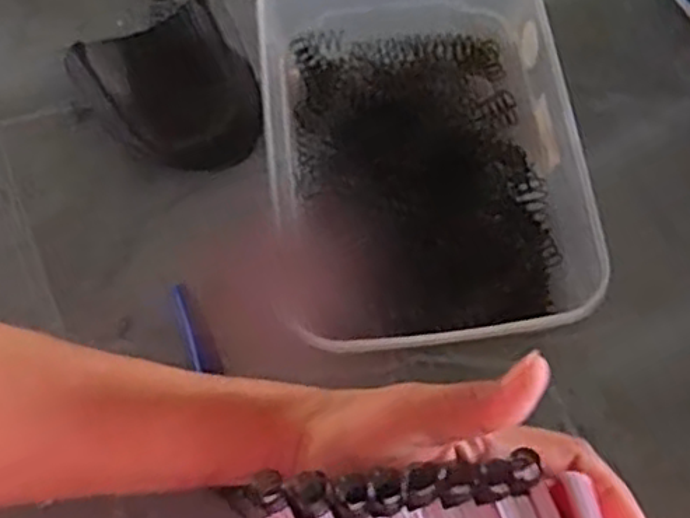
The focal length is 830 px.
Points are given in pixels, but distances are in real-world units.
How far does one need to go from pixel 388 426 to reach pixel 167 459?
0.300 ft

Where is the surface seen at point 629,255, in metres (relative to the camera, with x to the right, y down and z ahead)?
(0.161, -0.002, 0.464)

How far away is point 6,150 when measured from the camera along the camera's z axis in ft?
1.691

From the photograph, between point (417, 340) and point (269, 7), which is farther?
point (269, 7)

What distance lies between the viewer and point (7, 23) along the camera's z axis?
22.02 inches

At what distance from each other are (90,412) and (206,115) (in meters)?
0.220

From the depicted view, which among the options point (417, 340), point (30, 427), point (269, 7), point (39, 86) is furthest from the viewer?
point (39, 86)

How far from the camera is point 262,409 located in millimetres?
329

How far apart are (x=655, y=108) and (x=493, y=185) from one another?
13.3cm

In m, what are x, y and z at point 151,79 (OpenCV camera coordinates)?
(-0.112, -0.105, 0.495)

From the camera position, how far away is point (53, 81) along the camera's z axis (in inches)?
20.94

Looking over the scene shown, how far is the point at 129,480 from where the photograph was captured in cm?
33.7

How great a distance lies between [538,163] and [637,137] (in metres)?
0.089

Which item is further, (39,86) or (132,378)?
(39,86)

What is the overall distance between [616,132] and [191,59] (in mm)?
260

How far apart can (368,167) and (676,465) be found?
0.756 ft

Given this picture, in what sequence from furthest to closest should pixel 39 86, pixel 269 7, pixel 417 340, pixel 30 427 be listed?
pixel 39 86, pixel 269 7, pixel 417 340, pixel 30 427

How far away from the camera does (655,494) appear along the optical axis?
41.5 cm

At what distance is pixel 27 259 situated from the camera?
0.485 metres

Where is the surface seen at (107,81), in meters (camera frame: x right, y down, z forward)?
(-0.137, -0.103, 0.494)

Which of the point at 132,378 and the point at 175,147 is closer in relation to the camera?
the point at 132,378

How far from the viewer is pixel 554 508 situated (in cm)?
28.9

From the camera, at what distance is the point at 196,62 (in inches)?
19.44
